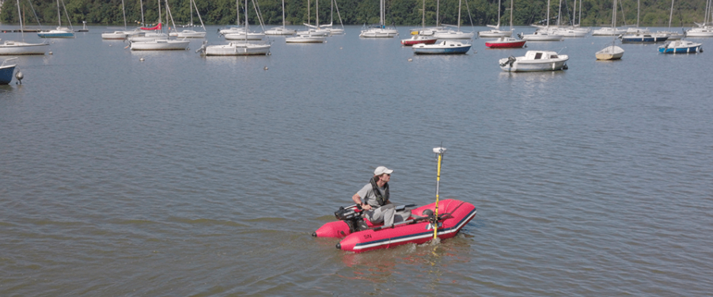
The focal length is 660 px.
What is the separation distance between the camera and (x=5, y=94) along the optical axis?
42.0 metres

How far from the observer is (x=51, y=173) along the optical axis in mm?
21341

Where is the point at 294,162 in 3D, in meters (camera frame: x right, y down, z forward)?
(-2.21, 0.51, 23.39)

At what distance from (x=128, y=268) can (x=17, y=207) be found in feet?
19.5

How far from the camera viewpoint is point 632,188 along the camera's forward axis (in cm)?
2071

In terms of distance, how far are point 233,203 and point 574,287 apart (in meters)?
9.28

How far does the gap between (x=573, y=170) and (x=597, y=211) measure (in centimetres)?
469

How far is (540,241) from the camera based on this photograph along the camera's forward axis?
1602 cm

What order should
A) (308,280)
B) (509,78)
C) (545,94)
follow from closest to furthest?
(308,280)
(545,94)
(509,78)

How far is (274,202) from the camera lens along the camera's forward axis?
1856 cm

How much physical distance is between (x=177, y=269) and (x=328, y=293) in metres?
3.31

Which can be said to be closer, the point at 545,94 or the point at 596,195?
the point at 596,195

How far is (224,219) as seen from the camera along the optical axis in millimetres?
16920

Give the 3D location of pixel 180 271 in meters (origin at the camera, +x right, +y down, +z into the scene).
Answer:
(-3.70, 2.57, 13.71)

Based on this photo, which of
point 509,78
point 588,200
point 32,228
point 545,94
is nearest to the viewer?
point 32,228

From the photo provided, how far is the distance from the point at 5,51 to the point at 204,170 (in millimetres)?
63364

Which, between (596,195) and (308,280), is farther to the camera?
(596,195)

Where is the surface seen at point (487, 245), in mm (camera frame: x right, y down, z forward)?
(3113, 2308, 15766)

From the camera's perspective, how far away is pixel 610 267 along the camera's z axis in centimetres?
1456

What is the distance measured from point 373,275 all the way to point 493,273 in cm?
257

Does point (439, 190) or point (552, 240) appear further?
point (439, 190)

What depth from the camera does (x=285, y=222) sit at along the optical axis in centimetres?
1682

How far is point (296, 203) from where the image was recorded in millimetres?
18463
